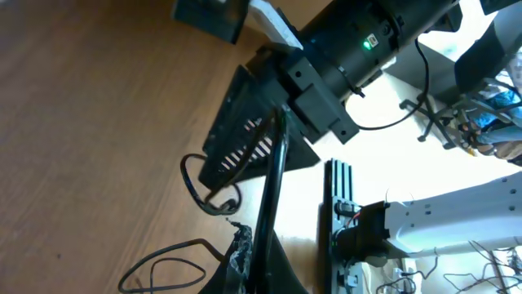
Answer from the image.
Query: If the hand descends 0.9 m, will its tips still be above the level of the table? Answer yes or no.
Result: no
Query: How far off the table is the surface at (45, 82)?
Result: about 0.000 m
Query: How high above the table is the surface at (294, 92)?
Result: about 0.367 m
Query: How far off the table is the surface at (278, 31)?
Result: about 0.379 m
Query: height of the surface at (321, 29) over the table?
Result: about 0.385 m
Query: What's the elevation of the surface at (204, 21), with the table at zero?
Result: about 0.369 m
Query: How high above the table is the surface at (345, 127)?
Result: about 0.369 m
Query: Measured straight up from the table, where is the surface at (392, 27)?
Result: about 0.404 m
